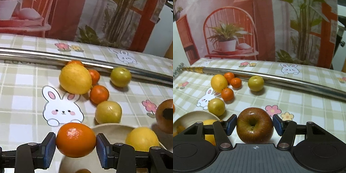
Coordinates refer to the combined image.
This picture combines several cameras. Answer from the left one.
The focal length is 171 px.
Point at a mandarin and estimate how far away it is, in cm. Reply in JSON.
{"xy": [75, 139], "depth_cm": 14.0}
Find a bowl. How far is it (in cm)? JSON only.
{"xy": [110, 127], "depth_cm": 26.1}
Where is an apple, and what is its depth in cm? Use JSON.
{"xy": [171, 126], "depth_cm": 25.8}
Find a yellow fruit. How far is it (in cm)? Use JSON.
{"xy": [142, 138], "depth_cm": 22.1}
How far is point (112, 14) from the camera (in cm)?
66.2
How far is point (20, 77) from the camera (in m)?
0.328
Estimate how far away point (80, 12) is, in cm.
63.2
